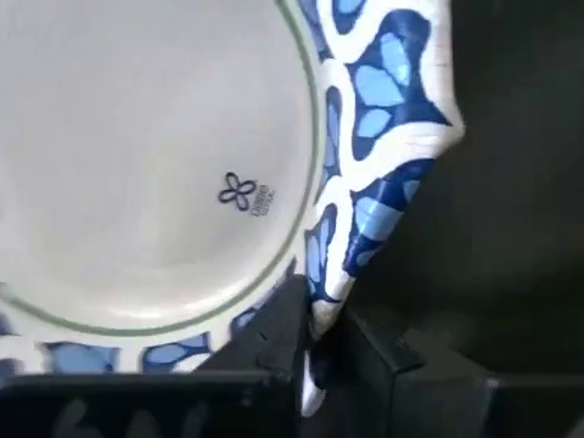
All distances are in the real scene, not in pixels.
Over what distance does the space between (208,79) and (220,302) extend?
7.4 centimetres

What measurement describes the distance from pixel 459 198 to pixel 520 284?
0.035m

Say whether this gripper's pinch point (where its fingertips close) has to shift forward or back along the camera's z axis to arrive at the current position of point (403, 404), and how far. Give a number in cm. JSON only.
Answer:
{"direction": "back", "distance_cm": 5.6}

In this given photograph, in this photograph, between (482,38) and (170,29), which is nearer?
(170,29)

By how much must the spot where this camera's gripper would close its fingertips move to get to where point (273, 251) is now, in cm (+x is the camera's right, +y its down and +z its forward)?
(-1.3, -1.0, 2.0)

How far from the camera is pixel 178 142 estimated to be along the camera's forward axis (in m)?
0.133

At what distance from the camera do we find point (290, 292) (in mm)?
92

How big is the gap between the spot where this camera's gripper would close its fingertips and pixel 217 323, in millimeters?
44

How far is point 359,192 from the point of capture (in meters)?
0.082

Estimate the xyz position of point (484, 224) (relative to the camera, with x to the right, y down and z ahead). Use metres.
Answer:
(0.067, 0.002, 0.139)

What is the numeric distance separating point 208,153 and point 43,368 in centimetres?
8.7

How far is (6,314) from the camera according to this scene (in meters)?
0.128

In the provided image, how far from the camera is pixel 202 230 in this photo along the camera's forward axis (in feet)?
0.453

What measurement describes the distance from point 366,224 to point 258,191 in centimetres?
5.7

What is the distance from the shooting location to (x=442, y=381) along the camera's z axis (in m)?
0.044

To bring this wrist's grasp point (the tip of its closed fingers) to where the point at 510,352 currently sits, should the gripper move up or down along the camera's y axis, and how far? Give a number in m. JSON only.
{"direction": "down", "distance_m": 0.025}

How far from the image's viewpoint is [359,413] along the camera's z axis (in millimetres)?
71

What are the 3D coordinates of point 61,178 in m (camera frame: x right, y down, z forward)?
(-0.081, -0.014, 0.136)

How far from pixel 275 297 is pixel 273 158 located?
0.052 meters

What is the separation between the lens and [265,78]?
0.119m

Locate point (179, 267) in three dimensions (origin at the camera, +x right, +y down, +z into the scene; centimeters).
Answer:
(-4.1, 1.7, 14.0)

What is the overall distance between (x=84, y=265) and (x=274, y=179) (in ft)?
0.251

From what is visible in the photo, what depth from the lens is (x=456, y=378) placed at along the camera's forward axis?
0.135ft
